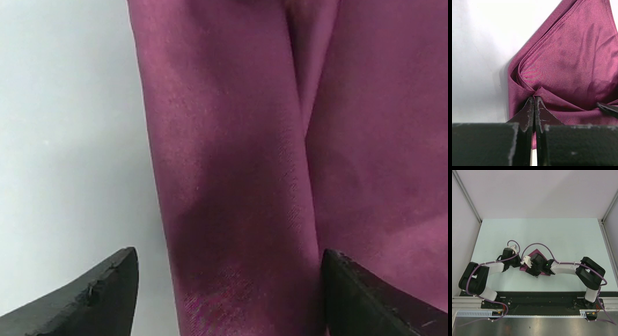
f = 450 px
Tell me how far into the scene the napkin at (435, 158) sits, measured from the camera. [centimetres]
17.3 cm
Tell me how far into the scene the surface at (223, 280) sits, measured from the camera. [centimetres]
13.2 cm
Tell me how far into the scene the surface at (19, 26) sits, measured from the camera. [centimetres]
15.9 cm
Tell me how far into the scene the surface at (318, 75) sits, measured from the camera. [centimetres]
16.3 cm
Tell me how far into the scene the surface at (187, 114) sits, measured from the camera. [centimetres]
12.9 cm
